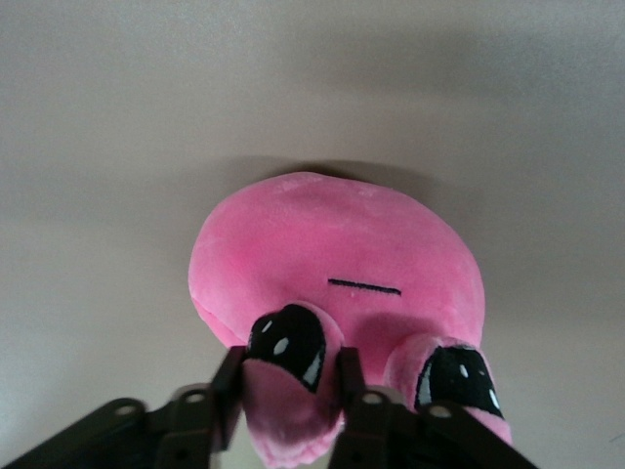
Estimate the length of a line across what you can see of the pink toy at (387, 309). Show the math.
Real size ≈ 14.4 cm
Opposite edges: (221, 340), (482, 292)
Apparent size = √((482 − 221)² + (340 − 292)²) = 265 px
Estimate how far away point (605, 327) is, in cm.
35.2
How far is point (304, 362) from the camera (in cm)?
13.6
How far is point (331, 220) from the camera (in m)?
0.191
